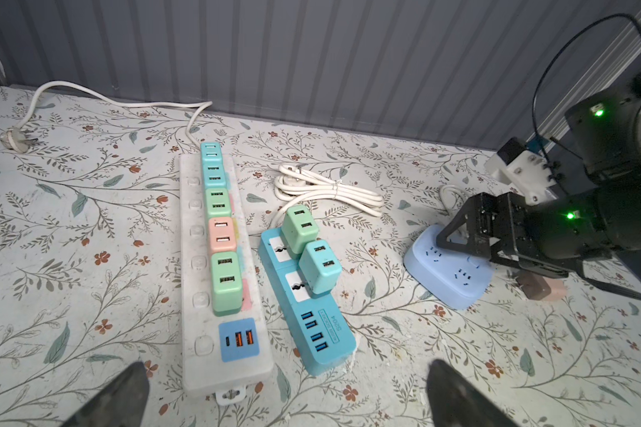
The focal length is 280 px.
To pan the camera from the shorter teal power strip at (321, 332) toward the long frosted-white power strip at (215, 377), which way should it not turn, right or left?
right
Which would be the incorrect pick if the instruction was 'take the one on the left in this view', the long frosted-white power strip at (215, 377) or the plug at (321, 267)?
the plug
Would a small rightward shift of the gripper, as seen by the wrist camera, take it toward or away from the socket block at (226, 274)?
away from
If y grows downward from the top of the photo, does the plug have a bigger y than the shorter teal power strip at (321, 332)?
no
